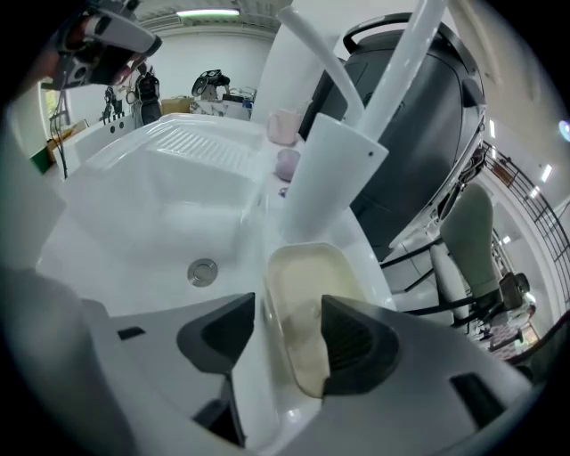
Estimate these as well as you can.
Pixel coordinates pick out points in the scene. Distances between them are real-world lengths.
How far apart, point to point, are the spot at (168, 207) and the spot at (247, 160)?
about 235 millimetres

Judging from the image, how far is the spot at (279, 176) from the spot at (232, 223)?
about 161 millimetres

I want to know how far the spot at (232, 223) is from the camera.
about 307 millimetres

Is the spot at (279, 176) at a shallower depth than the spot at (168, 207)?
yes

